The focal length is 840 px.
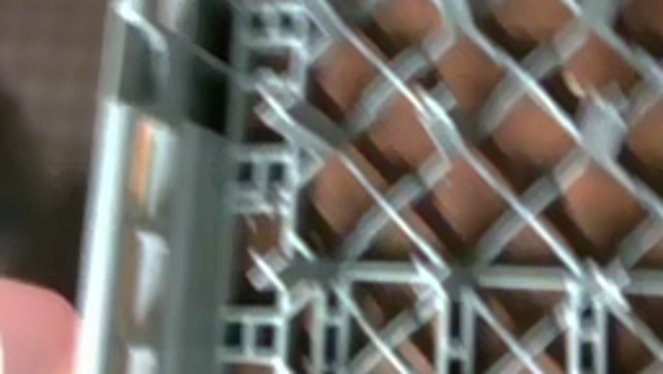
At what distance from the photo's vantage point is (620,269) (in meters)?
0.316

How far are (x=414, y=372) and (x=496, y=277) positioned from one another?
1.91 inches

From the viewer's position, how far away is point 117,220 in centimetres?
27.9

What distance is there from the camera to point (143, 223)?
11.87 inches

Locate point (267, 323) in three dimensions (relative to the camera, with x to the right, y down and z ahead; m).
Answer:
(-0.026, 0.055, 0.348)

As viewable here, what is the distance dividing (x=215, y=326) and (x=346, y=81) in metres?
0.115

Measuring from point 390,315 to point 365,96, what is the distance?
0.298 ft

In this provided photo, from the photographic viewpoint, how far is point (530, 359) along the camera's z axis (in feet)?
1.041

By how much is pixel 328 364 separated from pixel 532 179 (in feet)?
0.358

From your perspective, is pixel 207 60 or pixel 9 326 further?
pixel 207 60

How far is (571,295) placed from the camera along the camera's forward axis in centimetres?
31.7

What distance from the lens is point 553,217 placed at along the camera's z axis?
1.083ft

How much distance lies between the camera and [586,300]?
1.034 feet

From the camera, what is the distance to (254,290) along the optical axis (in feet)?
1.159

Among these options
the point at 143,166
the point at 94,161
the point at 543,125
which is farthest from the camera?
the point at 94,161

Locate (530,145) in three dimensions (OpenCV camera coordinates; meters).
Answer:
(0.080, -0.017, 0.335)

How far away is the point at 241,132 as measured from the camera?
0.358 metres

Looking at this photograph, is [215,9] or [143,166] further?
[215,9]

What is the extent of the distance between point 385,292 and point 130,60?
5.30 inches

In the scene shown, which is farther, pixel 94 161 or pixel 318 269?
pixel 94 161

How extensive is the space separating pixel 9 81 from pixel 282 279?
172 mm

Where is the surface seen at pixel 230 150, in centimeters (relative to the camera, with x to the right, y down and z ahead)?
(-4.2, -1.6, 35.5)

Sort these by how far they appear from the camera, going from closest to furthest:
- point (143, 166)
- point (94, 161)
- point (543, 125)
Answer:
1. point (143, 166)
2. point (543, 125)
3. point (94, 161)
